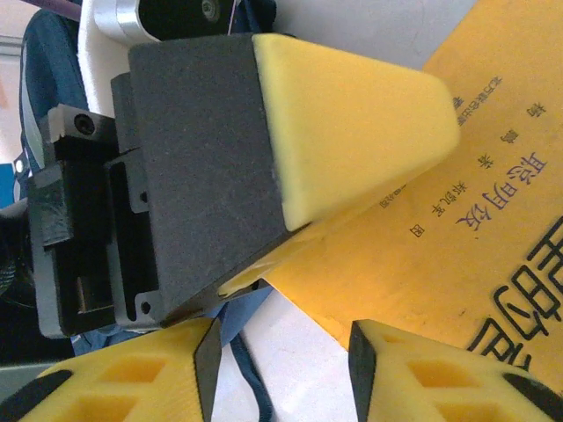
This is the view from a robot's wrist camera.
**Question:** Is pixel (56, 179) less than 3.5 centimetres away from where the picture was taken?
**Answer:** Nope

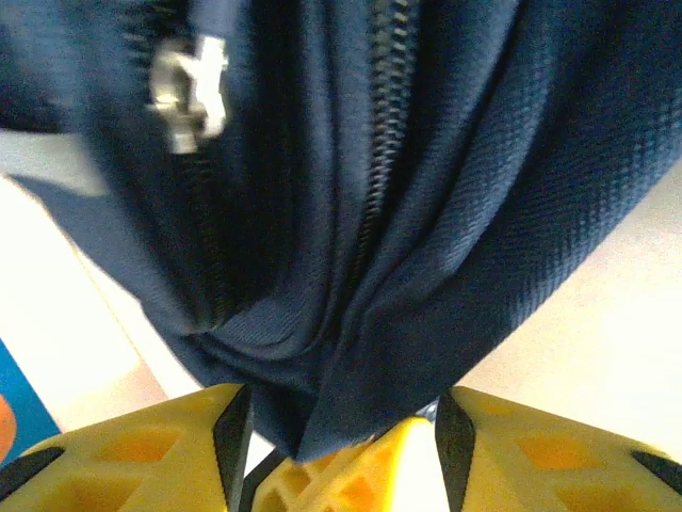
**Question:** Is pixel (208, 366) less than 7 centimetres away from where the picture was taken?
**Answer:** Nope

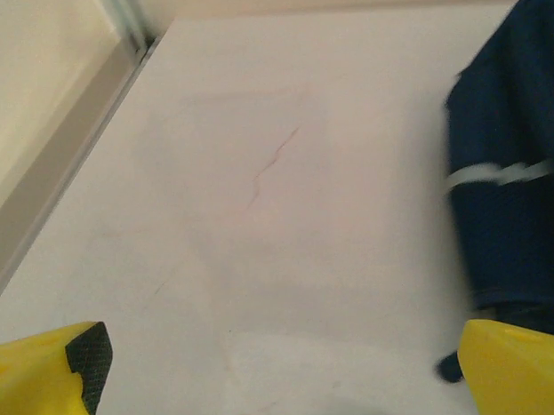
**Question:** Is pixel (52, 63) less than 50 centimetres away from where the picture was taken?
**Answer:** Yep

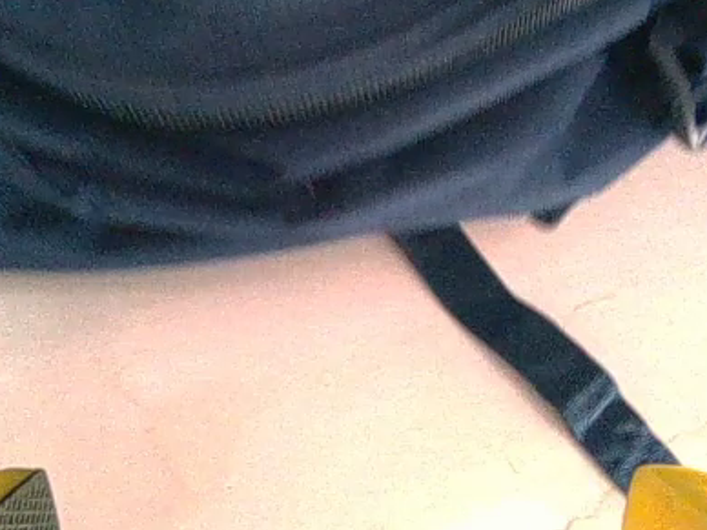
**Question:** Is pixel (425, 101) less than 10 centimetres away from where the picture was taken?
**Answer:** Nope

